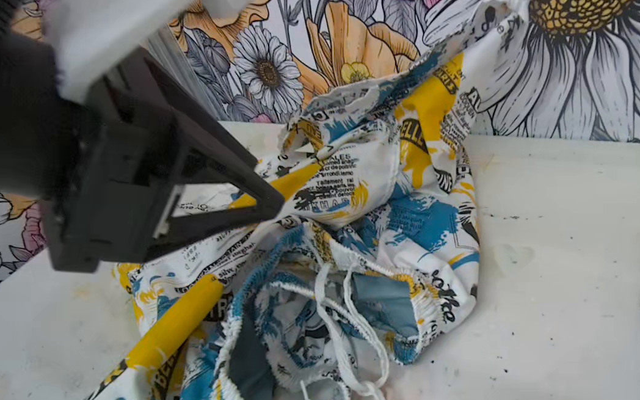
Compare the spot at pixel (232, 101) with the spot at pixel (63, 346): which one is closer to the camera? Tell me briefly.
The closer one is the spot at pixel (63, 346).
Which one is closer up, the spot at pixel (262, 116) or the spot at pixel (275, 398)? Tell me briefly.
The spot at pixel (275, 398), it seems.
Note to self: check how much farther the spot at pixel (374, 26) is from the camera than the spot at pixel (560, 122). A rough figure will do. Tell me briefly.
My estimate is 0.09 meters.
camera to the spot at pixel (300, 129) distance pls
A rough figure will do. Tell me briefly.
Estimated at 0.45 meters.
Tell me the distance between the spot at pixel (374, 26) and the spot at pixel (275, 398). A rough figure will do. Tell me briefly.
approx 0.41 meters
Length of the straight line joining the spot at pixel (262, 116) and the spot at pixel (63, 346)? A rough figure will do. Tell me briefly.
About 0.44 meters apart.
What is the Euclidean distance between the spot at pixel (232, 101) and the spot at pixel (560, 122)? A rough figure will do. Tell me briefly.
~0.55 meters
